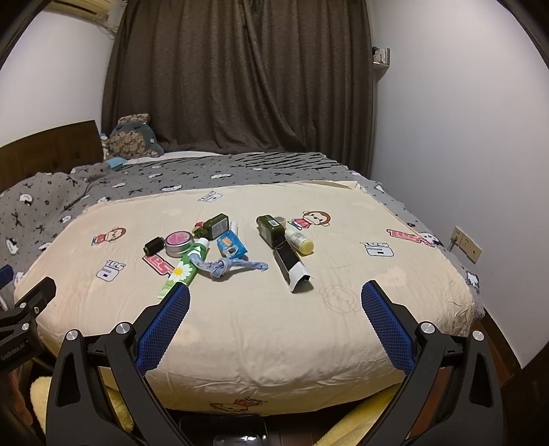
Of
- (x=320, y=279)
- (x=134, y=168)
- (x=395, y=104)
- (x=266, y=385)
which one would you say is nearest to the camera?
(x=266, y=385)

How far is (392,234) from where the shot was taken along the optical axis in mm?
480

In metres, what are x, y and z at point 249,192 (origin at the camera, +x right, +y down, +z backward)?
(-0.084, -0.113, -0.720)

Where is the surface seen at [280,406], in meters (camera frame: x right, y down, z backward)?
(0.011, 0.318, -0.270)

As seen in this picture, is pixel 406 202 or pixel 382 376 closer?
pixel 382 376

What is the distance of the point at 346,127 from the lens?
5.428 ft

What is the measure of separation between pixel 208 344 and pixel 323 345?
158mm

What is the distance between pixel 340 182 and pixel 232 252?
0.55 metres

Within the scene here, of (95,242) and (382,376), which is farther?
(95,242)

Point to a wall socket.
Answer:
(466, 244)

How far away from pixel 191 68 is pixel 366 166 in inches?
71.38

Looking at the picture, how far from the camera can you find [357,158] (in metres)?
1.83

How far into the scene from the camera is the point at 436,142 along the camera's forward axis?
3.435ft

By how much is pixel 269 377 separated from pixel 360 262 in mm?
271

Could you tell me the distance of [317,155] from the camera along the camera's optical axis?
4.489 ft

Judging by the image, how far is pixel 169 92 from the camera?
4.577 feet

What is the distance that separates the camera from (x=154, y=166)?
119.6cm

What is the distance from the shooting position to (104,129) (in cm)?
135.4
